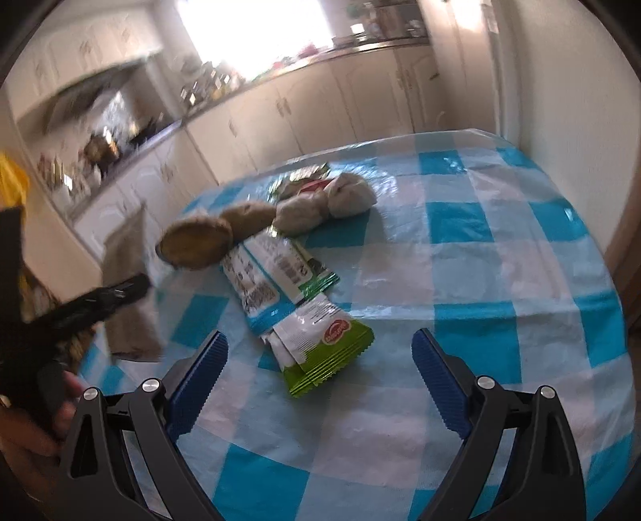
<question>In this picture, how far from the camera is the point at <285, 125>?</question>
<answer>It's about 1508mm away.</answer>
<question>Where in the image do you see a green-and-white wrapper, and how far from the camera (in mm)?</question>
<answer><325, 345>, 138mm</answer>
<question>Depth estimate for the white-and-blue wrapper, please.</question>
<answer>It's about 194mm away.</answer>
